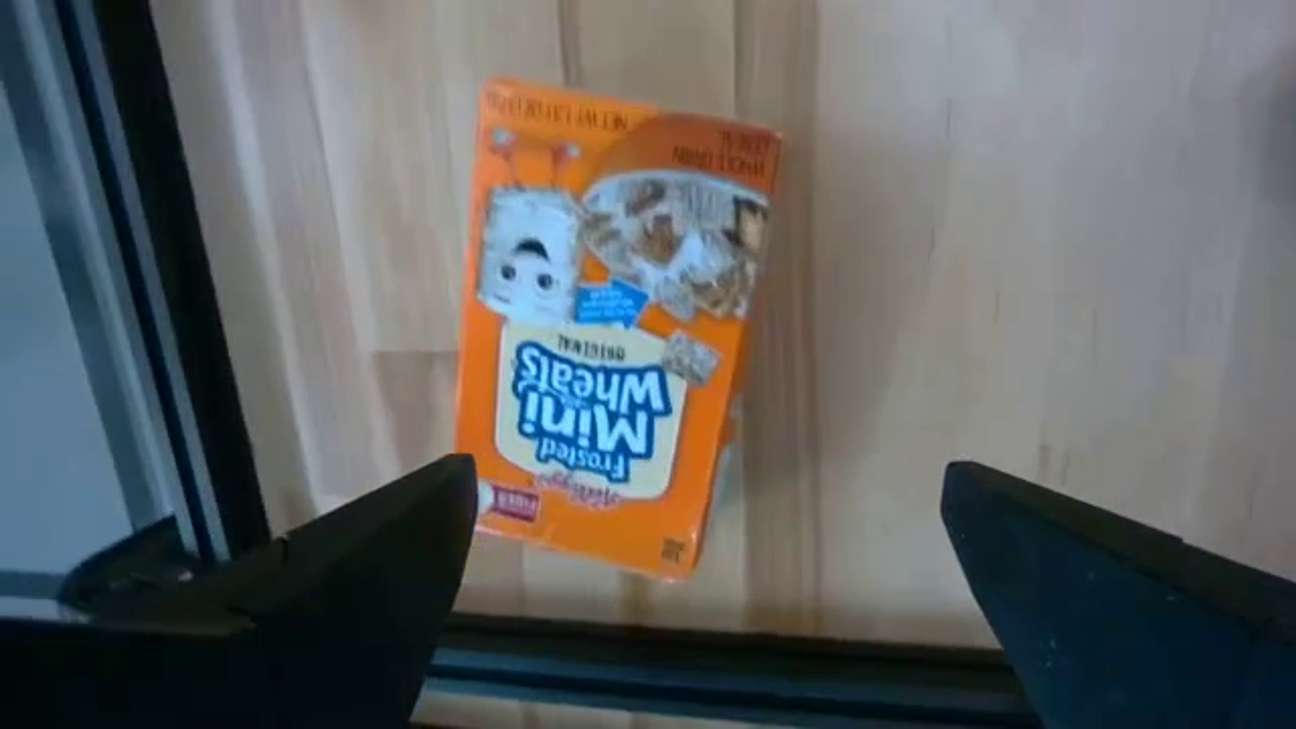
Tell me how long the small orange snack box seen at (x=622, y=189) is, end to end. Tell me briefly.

Maybe 12.1 centimeters.

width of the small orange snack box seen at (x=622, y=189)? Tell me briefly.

The small orange snack box seen at (x=622, y=189): about 7.4 centimeters.

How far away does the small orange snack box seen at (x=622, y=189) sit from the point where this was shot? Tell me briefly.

Roughly 15.5 centimeters.

